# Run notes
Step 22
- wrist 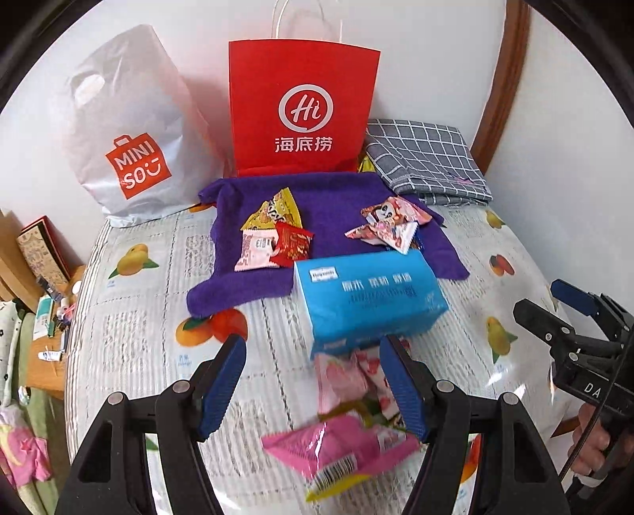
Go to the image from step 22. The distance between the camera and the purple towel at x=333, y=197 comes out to 41.3 cm.
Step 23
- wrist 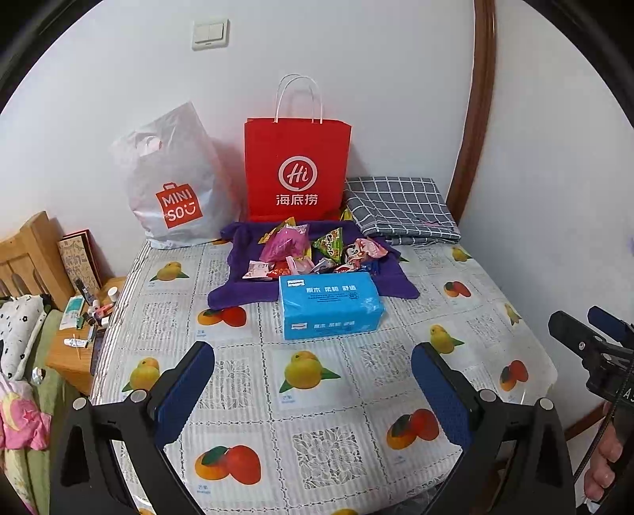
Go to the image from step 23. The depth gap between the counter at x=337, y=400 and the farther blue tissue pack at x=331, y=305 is 5.6 cm.
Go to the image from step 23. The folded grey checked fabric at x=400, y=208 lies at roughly 63.9 cm from the camera.
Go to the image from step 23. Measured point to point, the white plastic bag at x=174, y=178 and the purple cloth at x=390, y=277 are 47.1 cm apart.
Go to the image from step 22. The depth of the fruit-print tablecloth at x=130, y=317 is 24.2 cm.
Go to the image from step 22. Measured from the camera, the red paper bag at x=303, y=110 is 31.0 cm away.
